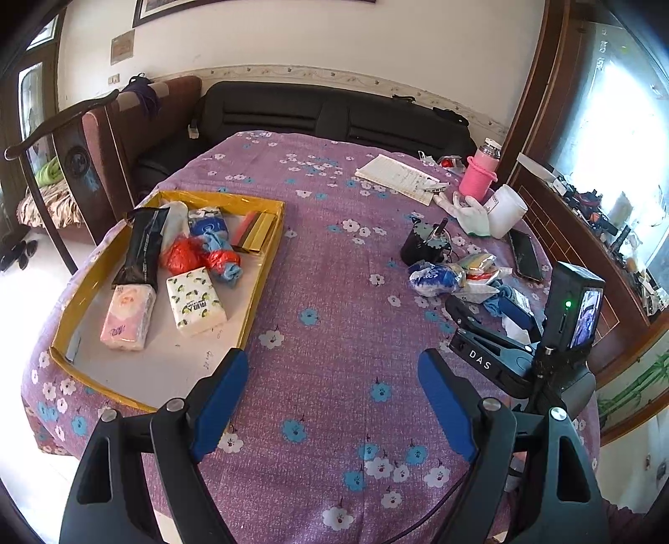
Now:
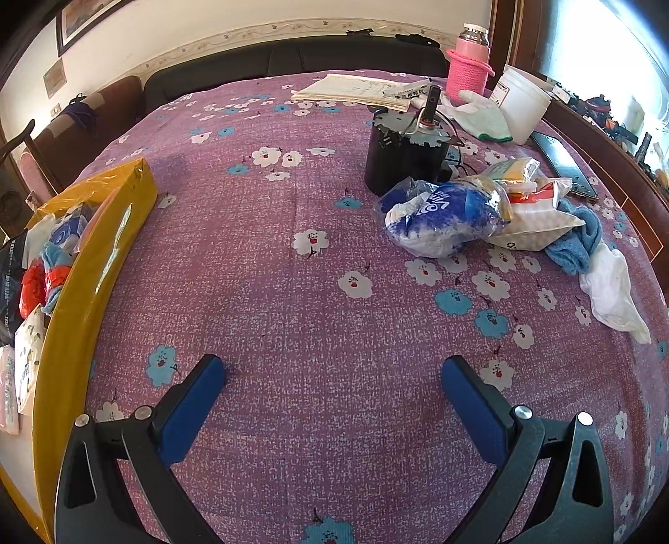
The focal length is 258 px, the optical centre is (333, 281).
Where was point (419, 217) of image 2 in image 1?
[424, 279]
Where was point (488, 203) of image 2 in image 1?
[455, 278]
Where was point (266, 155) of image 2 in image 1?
[351, 225]
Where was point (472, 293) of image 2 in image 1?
[440, 315]
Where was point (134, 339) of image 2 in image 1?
[289, 303]
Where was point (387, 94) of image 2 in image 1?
[418, 187]
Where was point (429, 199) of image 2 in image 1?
[429, 271]
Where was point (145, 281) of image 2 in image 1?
[291, 277]
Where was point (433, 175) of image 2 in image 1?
[434, 259]
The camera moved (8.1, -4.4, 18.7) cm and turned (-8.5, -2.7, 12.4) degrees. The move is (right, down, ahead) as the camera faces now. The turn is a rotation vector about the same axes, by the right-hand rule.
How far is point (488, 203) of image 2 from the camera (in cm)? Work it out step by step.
Match in image 1: (455, 278)
Lens distortion: too large to triangulate
Depth by eye: about 12.9 cm
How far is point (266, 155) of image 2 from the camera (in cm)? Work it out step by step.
Match in image 1: (351, 225)
Lens distortion: too large to triangulate
Depth by eye: about 21.4 cm
